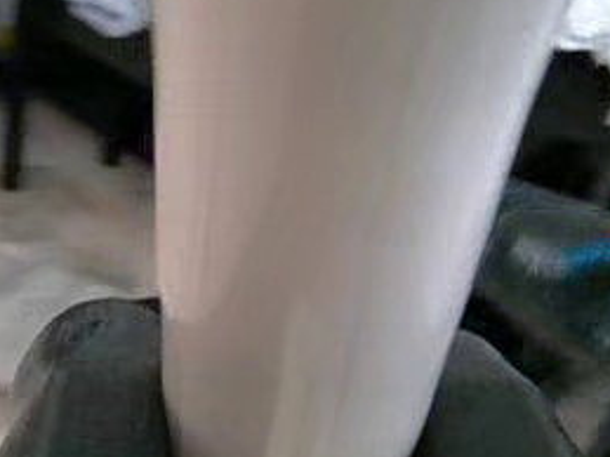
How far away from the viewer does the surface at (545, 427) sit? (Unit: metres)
approx. 0.075 metres
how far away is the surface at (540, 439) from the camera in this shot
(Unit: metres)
approx. 0.073 metres
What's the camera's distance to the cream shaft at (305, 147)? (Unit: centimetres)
approx. 5.9 centimetres
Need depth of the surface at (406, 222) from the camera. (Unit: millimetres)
approx. 62 millimetres
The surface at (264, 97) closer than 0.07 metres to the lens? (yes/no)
yes
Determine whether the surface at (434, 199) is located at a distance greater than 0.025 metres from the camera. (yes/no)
yes
